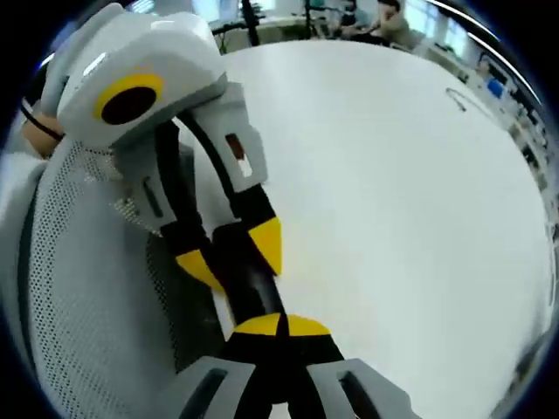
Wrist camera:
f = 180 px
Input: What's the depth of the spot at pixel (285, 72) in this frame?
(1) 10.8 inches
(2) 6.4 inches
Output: (1)
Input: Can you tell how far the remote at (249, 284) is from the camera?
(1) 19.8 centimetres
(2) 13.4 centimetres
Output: (2)
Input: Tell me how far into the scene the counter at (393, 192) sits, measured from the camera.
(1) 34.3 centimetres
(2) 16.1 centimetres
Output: (2)
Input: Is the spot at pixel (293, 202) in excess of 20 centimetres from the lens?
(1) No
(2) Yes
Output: (1)
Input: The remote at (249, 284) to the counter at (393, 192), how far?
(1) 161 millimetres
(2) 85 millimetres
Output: (1)
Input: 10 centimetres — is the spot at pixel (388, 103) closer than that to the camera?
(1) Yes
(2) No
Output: (2)
